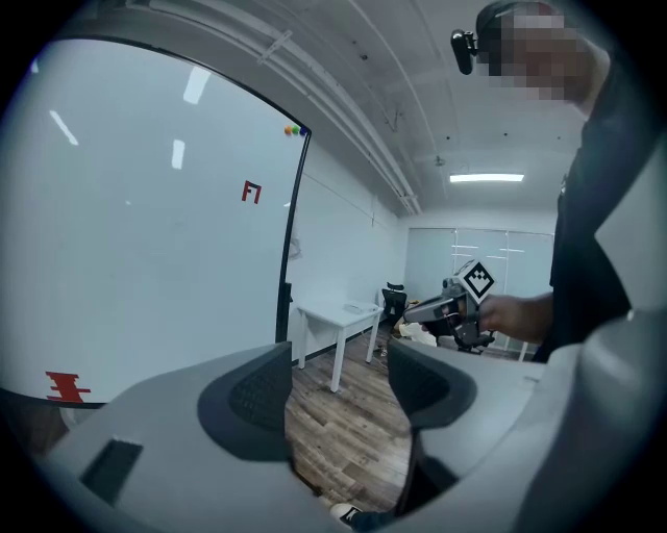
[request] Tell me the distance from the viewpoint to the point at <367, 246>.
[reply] The camera is 265.4 cm from the point at <367, 246>.
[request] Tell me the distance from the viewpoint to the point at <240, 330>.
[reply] The camera is 38.5 cm from the point at <240, 330>.
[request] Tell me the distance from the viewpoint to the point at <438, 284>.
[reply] The camera is 310.0 cm from the point at <438, 284>.
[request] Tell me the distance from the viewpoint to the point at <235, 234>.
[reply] The camera is 36.0 cm from the point at <235, 234>.
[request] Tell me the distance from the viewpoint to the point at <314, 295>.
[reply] The camera is 183.0 cm from the point at <314, 295>.
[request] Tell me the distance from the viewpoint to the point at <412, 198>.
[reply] The camera is 286.0 cm from the point at <412, 198>.
